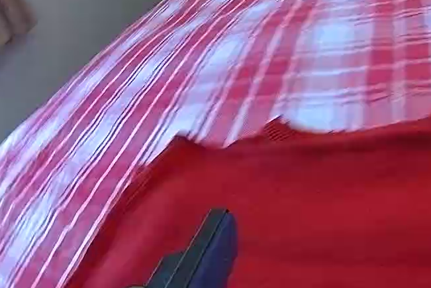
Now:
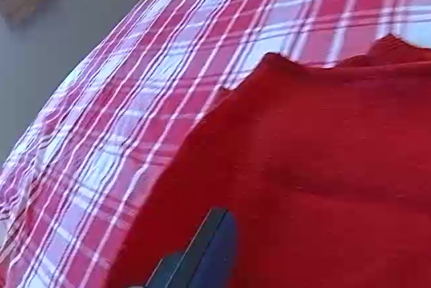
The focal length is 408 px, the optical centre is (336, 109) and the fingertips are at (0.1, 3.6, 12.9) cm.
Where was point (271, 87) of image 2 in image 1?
[177, 161]
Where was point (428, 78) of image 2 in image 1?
[305, 154]
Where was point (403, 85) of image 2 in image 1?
[281, 161]
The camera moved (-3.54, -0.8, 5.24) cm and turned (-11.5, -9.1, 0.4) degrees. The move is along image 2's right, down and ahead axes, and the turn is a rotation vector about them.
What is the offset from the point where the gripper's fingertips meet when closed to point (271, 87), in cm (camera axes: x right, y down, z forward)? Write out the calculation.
Match in image 1: (177, 161)
Lens distortion: too large to triangulate
Estimated depth ~ 30.9 cm
Right of the camera = (x - centre x) * depth / focal length = (271 - 336) * 30.9 / 408 = -4.9 cm
Down from the camera = (y - centre y) * depth / focal length = (87 - 109) * 30.9 / 408 = -1.7 cm
From the fingertips = (right, down, depth) - fingertips = (-4.9, -1.7, 30.9) - (0.1, 3.6, 12.9) = (-5.0, -5.3, 18.0) cm
Between the fingers? no
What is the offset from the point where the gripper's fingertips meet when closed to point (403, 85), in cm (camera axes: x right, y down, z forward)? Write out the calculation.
Match in image 1: (281, 161)
Lens distortion: small
Corrected for the turn = (281, 161) rotated by (11.5, 9.1, -0.4) degrees = (347, 79)
Shift in x = 347 - 403 = -56 px
Pixels from centre = 347 - 336 = 11 px
Depth = (focal length * move right - pixels from centre * move ahead) / shift = (408 * (-3.54) - 11 * 5.24) / (-56) = (-1444.32 - 57.64) / (-56) = -1501.96 / (-56) = 26.8 cm
Right of the camera = (x - centre x) * depth / focal length = (403 - 336) * 26.8 / 408 = 4.4 cm
Down from the camera = (y - centre y) * depth / focal length = (85 - 109) * 26.8 / 408 = -1.6 cm
From the fingertips = (right, down, depth) - fingertips = (4.4, -1.6, 26.8) - (0.1, 3.6, 12.9) = (4.3, -5.2, 13.9) cm
Between the fingers? no
